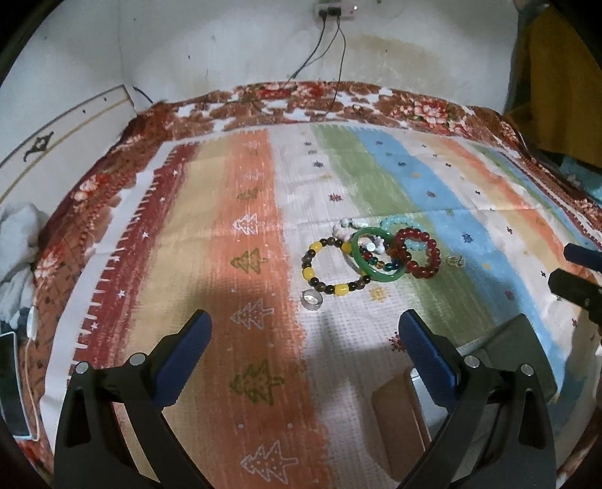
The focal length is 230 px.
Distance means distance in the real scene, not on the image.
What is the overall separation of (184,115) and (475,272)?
93.8cm

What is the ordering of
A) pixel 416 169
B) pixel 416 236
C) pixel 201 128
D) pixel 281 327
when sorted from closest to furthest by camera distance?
pixel 281 327 < pixel 416 236 < pixel 416 169 < pixel 201 128

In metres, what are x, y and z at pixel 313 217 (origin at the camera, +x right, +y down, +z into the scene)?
(0.012, -0.043, 0.319)

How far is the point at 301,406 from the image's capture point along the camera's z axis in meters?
0.15

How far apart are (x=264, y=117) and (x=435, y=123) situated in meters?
0.69

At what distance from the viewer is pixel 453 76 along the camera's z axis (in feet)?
2.54

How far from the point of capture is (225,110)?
26.49 inches

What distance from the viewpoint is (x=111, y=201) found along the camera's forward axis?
13.68 inches

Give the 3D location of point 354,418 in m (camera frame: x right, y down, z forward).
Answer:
(0.040, 0.135, 0.144)

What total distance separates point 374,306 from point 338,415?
0.12 meters

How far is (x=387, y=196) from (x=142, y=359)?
1.251 ft

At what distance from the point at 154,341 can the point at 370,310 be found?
222 mm

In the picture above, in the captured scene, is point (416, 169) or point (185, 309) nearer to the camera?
point (185, 309)

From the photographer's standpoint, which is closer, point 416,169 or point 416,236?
point 416,236

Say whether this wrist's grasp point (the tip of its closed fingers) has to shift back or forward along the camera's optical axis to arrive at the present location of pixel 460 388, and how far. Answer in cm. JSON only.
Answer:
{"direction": "back", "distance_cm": 7.8}

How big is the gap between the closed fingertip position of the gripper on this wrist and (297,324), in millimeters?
84

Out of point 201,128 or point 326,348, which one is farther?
point 201,128

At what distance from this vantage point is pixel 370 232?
283 millimetres

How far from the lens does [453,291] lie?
236 mm

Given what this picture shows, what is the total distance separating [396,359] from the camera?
18.1cm

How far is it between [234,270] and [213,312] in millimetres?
57

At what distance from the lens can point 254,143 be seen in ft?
1.64

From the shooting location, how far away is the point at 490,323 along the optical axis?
19.9cm

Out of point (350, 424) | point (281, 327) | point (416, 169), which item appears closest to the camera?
point (350, 424)

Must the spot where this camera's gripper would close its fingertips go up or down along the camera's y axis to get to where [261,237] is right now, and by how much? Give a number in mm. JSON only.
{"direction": "up", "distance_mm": 49}

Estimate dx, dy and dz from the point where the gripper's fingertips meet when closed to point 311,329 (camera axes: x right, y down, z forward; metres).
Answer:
(0.006, 0.039, 0.073)

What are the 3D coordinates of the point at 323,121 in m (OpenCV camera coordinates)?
(0.057, -0.383, 0.623)
